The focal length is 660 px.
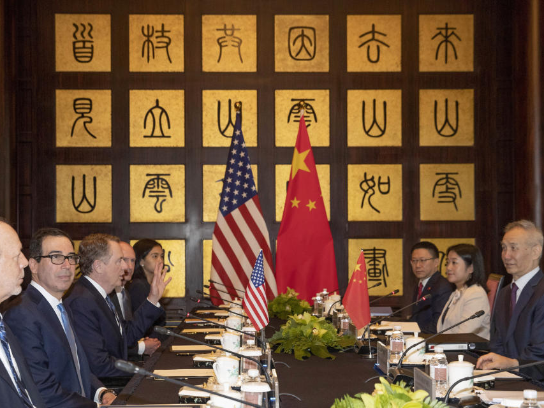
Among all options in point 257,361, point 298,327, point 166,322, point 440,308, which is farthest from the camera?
point 166,322

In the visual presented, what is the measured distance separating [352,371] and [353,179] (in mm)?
3923

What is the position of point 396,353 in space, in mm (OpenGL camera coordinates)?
(555, -668, -2938)

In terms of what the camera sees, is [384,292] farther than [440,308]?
Yes

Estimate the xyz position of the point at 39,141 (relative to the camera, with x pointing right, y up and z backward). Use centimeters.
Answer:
(-226, 61, -638)

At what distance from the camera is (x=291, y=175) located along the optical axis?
6.12 m

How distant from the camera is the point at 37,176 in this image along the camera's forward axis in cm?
639

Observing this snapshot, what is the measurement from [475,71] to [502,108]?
456mm

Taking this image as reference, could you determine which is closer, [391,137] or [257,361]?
[257,361]

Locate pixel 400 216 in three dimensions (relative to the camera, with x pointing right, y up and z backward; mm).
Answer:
(1279, -124, -6569)

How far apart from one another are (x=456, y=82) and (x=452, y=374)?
15.6 ft

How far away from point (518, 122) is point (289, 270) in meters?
2.57

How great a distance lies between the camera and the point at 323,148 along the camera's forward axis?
6524mm

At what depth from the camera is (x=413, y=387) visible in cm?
209

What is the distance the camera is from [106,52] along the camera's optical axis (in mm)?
6432

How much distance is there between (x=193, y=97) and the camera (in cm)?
645

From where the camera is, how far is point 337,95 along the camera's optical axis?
6513 millimetres

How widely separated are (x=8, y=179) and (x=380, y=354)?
4430 mm

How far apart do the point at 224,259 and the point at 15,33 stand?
9.73 ft

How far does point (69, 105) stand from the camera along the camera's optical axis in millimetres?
6394

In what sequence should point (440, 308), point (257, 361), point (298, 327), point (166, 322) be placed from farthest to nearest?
point (166, 322)
point (440, 308)
point (298, 327)
point (257, 361)

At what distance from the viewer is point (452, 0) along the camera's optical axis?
21.5 ft
